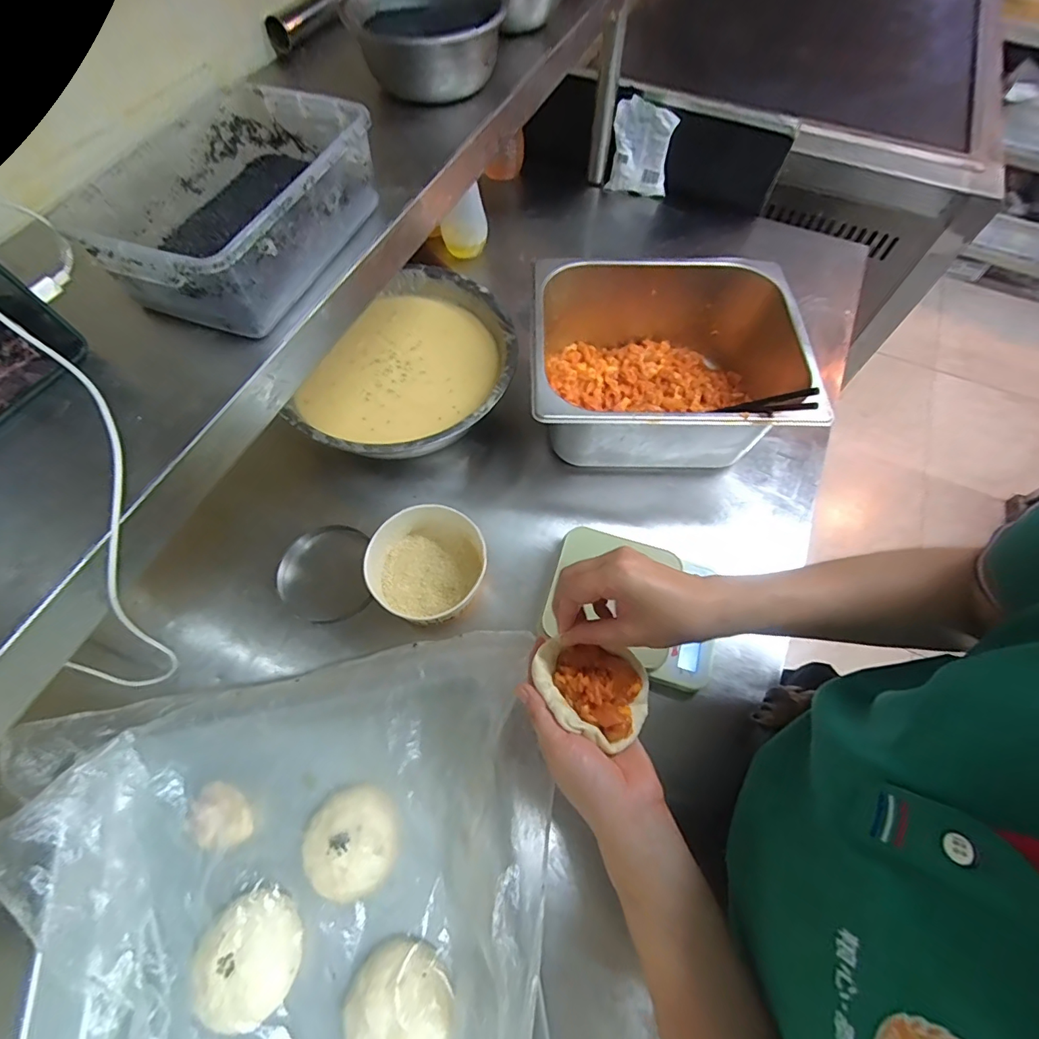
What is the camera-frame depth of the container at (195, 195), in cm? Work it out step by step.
Edge pixels: (340, 98), (146, 309)
Real size across the line of sight: about 22.2 cm
Size in the image = sqrt((340 - 146)^2 + (309 - 98)^2) = 287 px
Focal length: about 480 px
Depth = focal length * real size / size in the image = 480 * 22.2 / 287 = 37.1 cm
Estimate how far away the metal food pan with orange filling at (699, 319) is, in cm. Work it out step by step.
Edge pixels: (531, 362), (817, 364)
Real size across the line of sight: about 37.1 cm
Size in the image = sqrt((817 - 531)^2 + (364 - 362)^2) = 286 px
Depth = focal length * real size / size in the image = 480 * 37.1 / 286 = 62.3 cm
